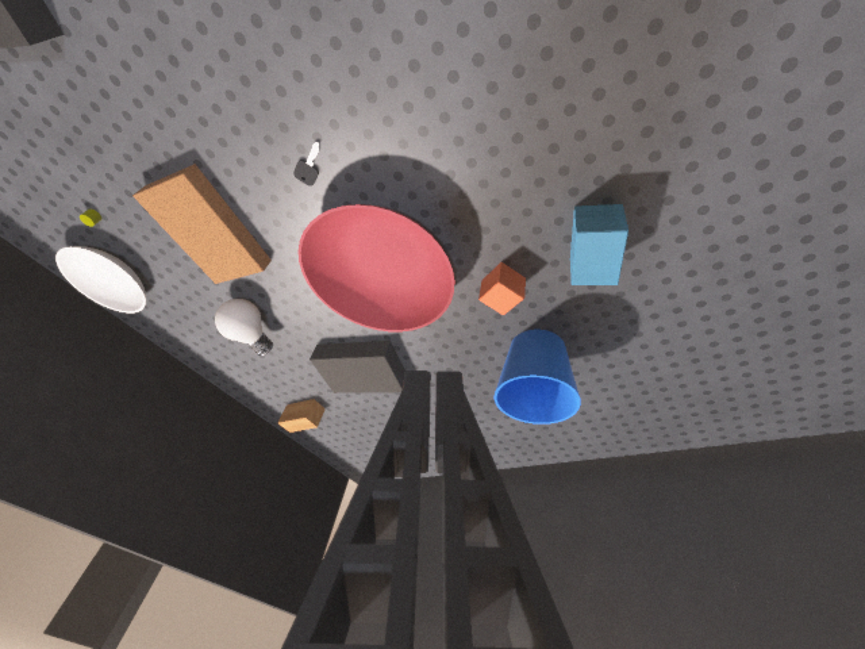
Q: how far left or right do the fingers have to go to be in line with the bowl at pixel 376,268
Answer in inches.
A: 2.6 in to the left
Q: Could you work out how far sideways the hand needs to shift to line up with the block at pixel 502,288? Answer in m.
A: 0.065 m to the right
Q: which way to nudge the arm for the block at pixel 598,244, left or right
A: right
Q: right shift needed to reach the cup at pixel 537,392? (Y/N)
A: Y
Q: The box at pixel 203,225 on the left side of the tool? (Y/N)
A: Y
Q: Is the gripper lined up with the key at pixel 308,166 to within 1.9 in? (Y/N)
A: N
